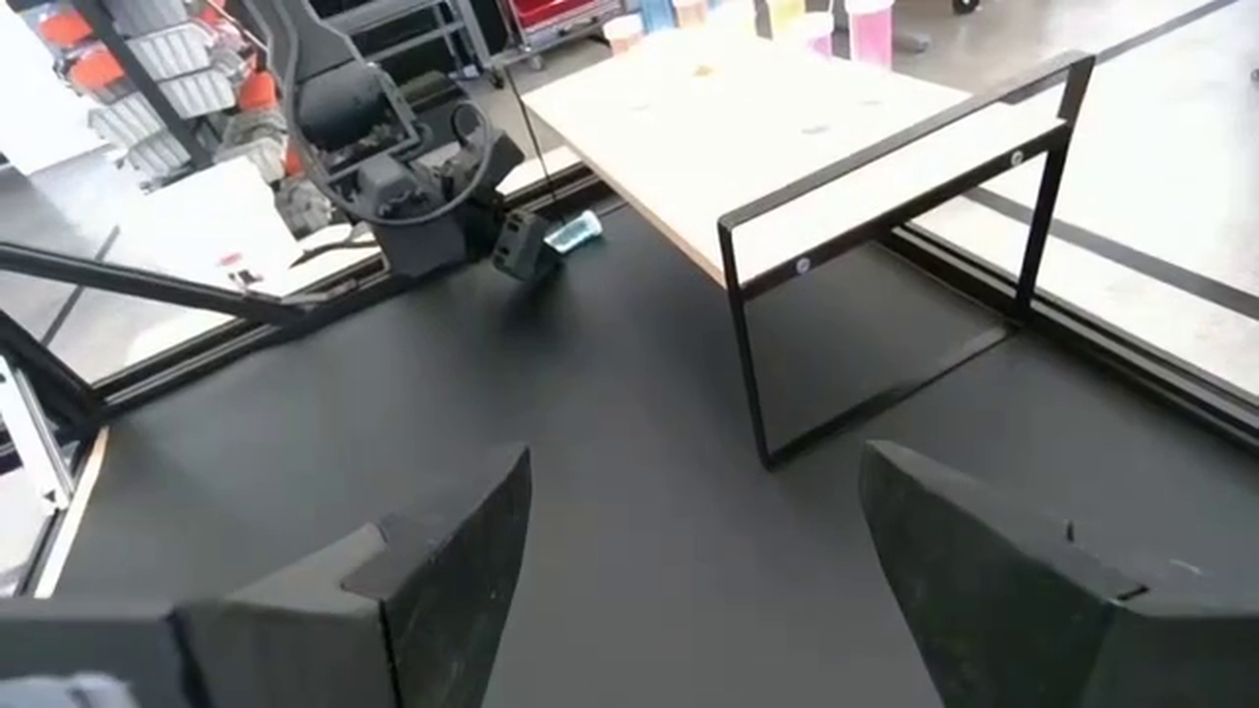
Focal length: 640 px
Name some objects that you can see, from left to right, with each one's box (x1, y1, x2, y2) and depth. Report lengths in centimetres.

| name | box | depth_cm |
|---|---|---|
| orange cup | [602, 14, 643, 55] | 45.7 |
| pink cup | [789, 12, 834, 57] | 34.8 |

